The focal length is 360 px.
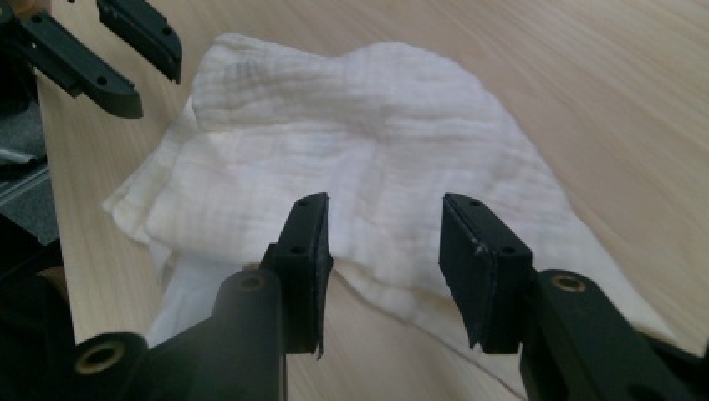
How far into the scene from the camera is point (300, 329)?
73mm

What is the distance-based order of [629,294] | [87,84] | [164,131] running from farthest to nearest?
[164,131], [87,84], [629,294]

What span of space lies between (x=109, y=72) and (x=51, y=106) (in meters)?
0.178

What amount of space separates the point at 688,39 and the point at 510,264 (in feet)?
0.707

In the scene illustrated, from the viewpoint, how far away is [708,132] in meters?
0.166

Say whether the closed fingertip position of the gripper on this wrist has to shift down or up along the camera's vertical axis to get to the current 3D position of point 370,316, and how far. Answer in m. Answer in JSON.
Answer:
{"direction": "down", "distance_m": 0.043}

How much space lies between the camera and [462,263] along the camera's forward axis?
85 mm

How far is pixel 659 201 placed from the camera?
0.508 feet

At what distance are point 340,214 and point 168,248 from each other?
88 mm

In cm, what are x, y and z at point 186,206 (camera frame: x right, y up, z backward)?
(-8.0, -0.3, -17.2)

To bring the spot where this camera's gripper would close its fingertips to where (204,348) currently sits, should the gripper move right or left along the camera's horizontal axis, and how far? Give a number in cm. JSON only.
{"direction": "left", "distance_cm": 3.1}

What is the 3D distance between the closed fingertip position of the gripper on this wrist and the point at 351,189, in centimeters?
5.4

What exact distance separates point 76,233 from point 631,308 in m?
0.256

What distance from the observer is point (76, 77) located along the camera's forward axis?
13.2cm

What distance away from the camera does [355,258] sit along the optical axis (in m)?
0.153

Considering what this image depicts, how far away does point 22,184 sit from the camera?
1.191m

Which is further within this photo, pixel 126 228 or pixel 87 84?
pixel 126 228

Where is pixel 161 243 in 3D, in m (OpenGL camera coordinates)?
(-0.094, -0.021, -0.177)

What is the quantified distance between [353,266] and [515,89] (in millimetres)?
130

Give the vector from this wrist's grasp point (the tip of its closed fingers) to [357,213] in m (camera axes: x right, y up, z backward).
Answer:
(-0.007, 0.001, -0.048)

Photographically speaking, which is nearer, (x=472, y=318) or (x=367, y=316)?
(x=472, y=318)

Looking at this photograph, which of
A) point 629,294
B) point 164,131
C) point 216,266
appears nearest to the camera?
point 629,294

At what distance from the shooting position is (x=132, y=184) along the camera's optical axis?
0.204 meters

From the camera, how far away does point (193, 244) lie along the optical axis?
169 mm

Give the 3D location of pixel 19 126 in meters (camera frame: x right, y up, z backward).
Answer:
(-1.241, 0.274, -1.340)
